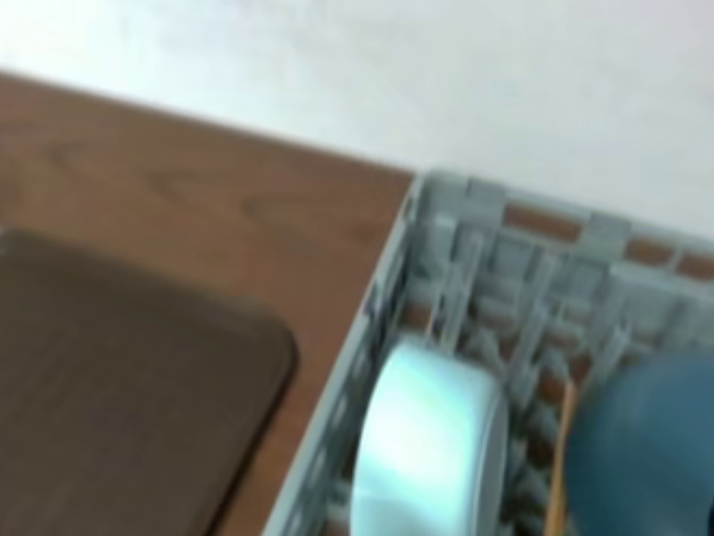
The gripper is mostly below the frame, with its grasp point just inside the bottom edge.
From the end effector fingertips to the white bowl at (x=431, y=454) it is 20.2 centimetres.
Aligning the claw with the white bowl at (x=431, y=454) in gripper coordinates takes 3.1 centimetres to the right and 12.0 centimetres down.
